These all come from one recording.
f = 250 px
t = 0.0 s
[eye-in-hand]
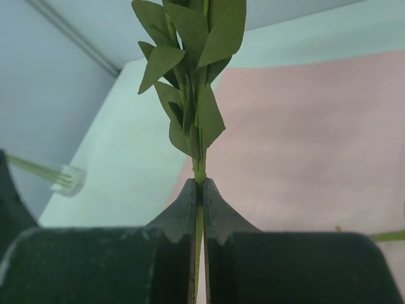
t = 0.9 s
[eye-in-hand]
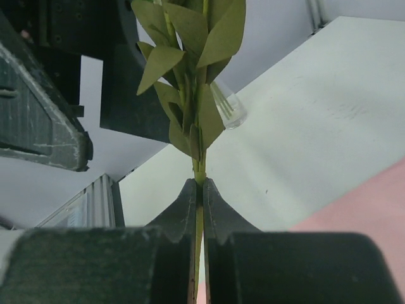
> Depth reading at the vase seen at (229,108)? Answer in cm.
52.4 cm
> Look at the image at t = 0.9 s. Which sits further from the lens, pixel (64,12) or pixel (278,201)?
pixel (278,201)
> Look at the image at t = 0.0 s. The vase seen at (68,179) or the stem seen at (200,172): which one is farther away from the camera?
the vase
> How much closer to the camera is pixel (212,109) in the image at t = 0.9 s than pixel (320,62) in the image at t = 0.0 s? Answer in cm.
23.0 cm
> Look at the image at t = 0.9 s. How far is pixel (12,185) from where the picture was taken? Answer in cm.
62.4 cm
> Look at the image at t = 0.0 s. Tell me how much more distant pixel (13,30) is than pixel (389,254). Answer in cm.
36.1 cm
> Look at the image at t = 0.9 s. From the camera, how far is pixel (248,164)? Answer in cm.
45.3 cm
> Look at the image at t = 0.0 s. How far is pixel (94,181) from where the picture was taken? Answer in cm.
52.9 cm
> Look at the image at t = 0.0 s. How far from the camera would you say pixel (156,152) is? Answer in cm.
45.9 cm
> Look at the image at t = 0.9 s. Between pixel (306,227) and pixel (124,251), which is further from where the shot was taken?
pixel (306,227)
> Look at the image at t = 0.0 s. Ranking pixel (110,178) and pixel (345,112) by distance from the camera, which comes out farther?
pixel (110,178)
